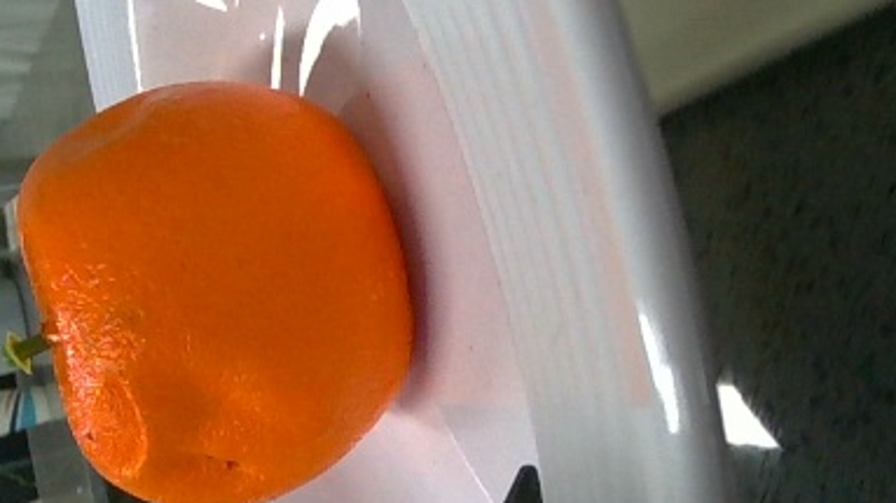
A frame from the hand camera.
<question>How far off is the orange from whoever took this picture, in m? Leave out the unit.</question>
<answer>0.13</answer>
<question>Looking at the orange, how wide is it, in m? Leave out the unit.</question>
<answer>0.05</answer>
